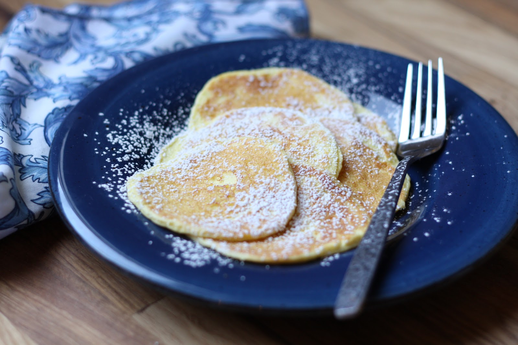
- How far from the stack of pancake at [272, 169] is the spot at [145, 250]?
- 8.0 cm
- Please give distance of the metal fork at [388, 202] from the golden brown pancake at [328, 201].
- 2.9 cm
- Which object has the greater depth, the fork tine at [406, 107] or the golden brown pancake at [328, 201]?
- the fork tine
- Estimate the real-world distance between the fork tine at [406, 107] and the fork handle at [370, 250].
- 14.8 cm
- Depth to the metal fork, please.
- 34.3 cm
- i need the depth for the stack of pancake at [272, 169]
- 36.0 cm
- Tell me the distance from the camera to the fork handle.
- 31.4 cm
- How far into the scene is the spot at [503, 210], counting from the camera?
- 34.4 cm
